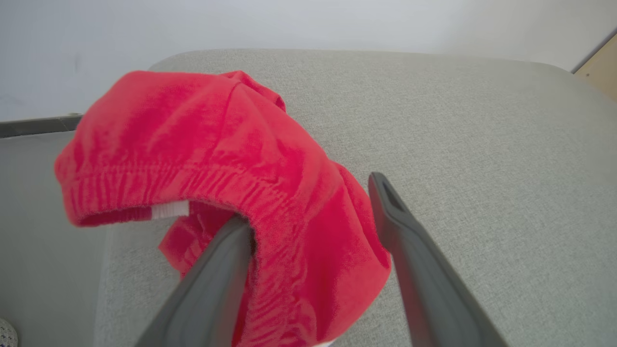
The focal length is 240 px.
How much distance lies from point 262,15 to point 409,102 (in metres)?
0.445

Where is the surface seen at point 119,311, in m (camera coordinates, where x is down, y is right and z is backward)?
(0.096, -0.131, -0.160)

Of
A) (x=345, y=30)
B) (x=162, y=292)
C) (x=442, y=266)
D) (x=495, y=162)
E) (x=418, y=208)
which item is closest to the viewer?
(x=442, y=266)

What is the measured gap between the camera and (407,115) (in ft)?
1.015

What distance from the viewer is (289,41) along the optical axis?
0.645 metres

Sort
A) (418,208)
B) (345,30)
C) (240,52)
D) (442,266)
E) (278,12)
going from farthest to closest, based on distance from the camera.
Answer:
(345,30) > (278,12) > (240,52) > (418,208) > (442,266)

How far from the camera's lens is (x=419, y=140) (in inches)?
11.18

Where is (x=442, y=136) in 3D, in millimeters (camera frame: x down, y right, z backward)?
(-45, 168, -295)

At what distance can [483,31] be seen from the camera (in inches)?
31.48

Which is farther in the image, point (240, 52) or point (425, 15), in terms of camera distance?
point (425, 15)

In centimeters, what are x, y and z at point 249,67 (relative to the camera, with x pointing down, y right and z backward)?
(-13.7, -7.6, -31.1)

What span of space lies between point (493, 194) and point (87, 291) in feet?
2.237

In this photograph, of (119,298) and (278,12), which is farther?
(278,12)

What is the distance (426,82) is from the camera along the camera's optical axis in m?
0.374

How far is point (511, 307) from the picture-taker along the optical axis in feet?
0.621

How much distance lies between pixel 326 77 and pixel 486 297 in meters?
0.299

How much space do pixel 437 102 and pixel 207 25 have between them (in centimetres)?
53.0

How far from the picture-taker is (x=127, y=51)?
540 millimetres

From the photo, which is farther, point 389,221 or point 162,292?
point 162,292

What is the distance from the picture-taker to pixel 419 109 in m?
0.324

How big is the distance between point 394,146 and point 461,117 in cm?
13.4

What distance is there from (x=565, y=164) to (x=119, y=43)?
0.851 metres

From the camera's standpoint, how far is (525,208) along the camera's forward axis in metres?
0.250
